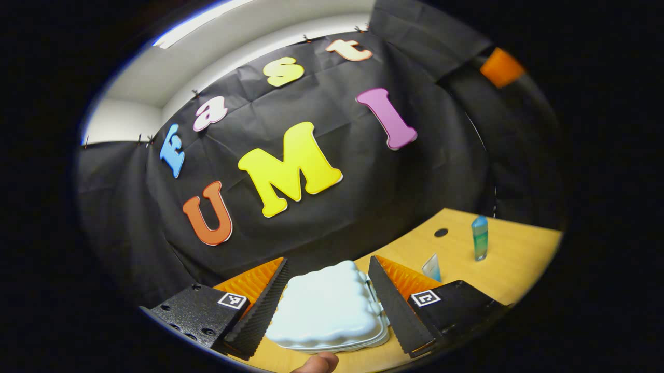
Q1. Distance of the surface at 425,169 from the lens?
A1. Approximately 58.1 cm.

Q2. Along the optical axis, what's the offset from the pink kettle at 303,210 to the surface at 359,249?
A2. Not in view.

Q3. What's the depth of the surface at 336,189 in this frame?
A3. Approximately 58.0 cm.

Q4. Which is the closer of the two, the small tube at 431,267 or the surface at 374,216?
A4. The small tube at 431,267.

